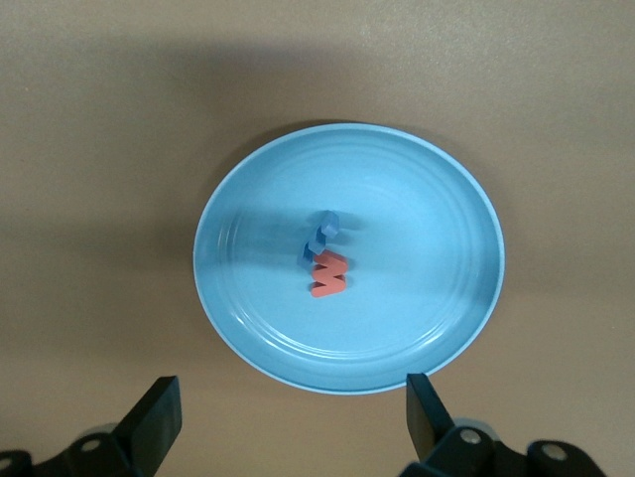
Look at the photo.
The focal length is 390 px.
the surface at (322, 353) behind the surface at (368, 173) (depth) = 5.5 centimetres.
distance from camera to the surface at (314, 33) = 21.0 centimetres.
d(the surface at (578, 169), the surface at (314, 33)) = 17.8 centimetres.
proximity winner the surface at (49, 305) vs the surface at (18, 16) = The surface at (18, 16).
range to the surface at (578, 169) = 23.4 centimetres.
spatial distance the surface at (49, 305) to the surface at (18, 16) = 19.9 centimetres.
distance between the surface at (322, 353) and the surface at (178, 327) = 11.5 centimetres.
